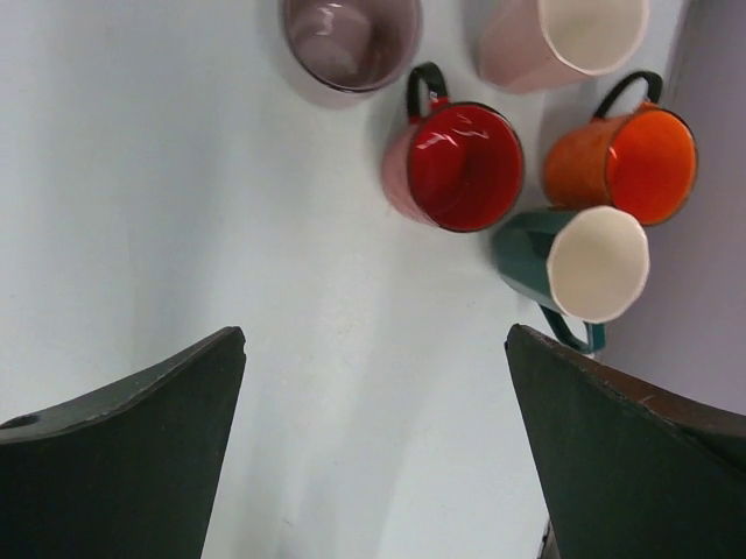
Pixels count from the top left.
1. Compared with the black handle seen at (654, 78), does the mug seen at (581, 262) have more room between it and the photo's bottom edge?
no
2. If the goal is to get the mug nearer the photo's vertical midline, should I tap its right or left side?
right
